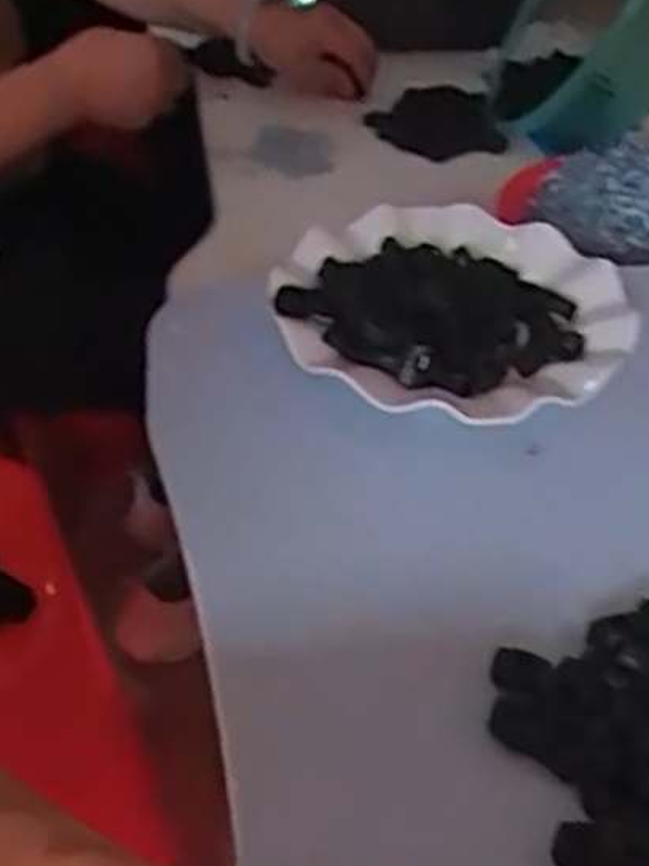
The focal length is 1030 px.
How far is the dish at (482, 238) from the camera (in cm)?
53.5
